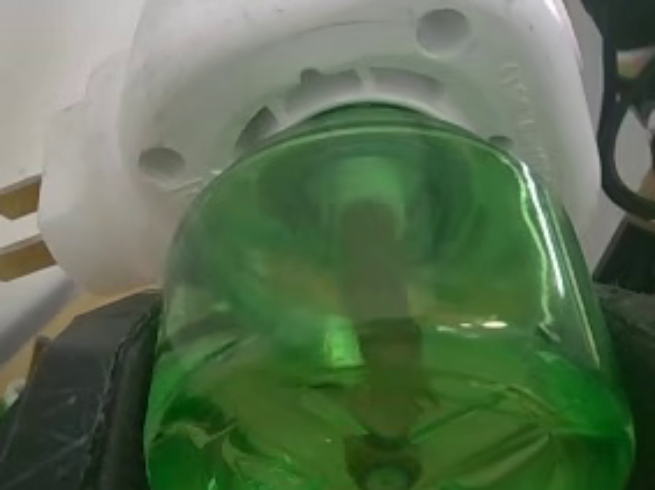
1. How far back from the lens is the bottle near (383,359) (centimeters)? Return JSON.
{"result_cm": 7.0}
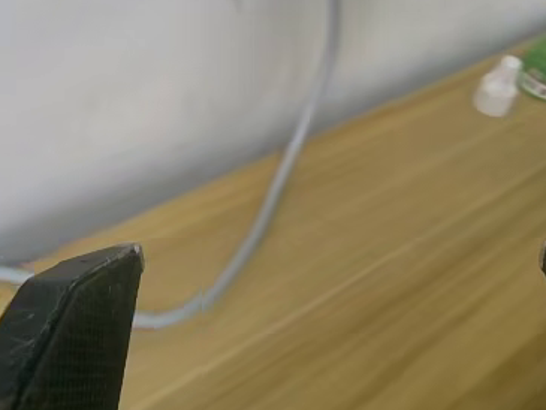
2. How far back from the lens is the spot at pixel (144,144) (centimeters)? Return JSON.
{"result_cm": 34.2}
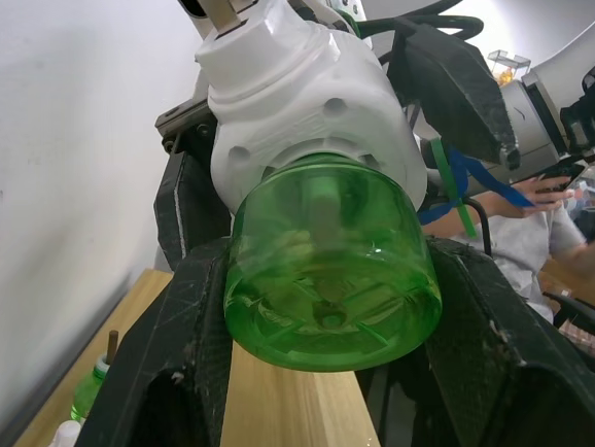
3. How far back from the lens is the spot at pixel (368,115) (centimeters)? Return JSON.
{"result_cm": 9.6}
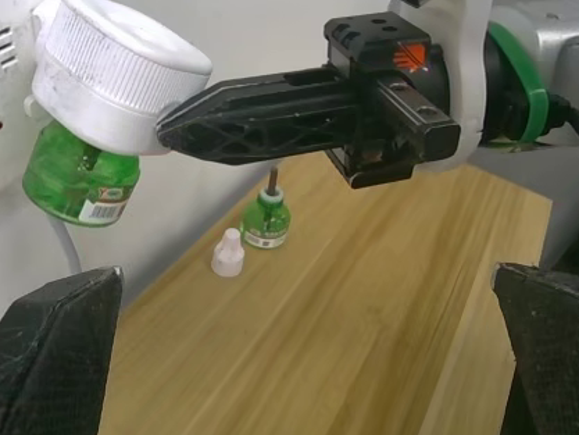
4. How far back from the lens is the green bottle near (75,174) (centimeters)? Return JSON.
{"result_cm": 20.6}
